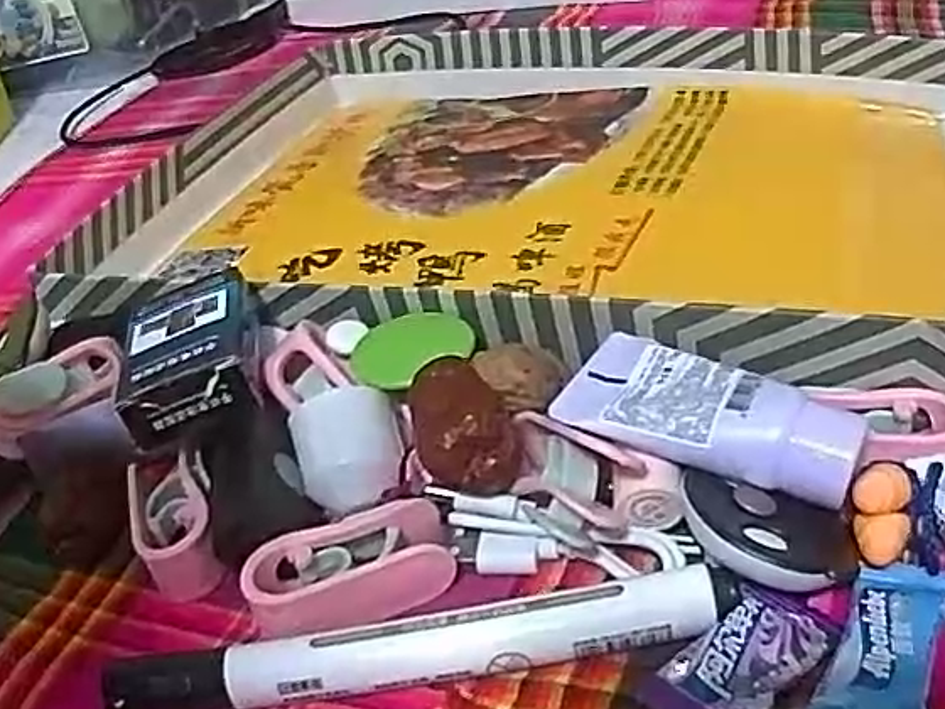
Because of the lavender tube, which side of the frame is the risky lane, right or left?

right

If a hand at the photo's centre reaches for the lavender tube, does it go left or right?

right

